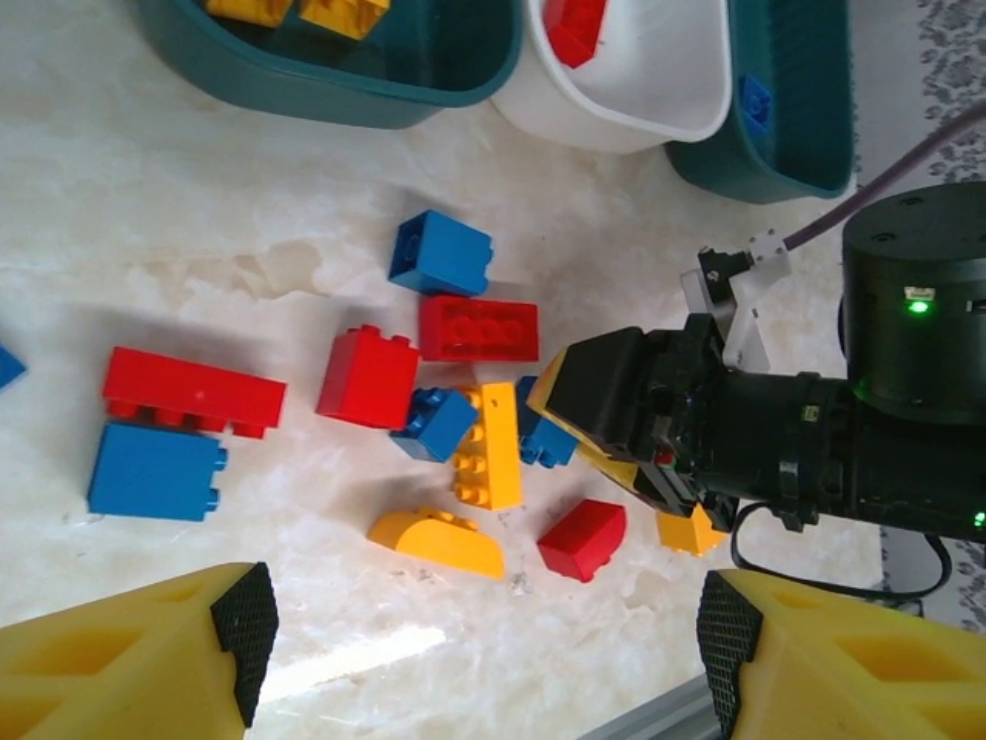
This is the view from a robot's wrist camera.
To back the gripper away from the white tub near (x=655, y=85) along the image's horizontal axis, should it move left or right? Answer: Left.
which is farther from the gripper fingertips, the chunky blue brick near (x=151, y=474) or the yellow brick near (x=487, y=458)? Answer: The yellow brick.
What depth direction, closer to the camera or farther from it, takes the white tub near (x=655, y=85) to the chunky yellow-orange plastic brick near (x=433, y=535)? Answer: Closer.
I need the chunky yellow-orange plastic brick near (x=433, y=535) at the chunky blue brick near (x=151, y=474). Do I move it left or right in the picture? Answer: Left.
The chunky blue brick near (x=151, y=474) is the goal: which vertical direction on screen gets the white tub near (x=655, y=85) there? Answer: Down.
Taking the white tub near (x=655, y=85) as the starting point, is the chunky yellow-orange plastic brick near (x=433, y=535) up or down in the frame? Answer: Down.
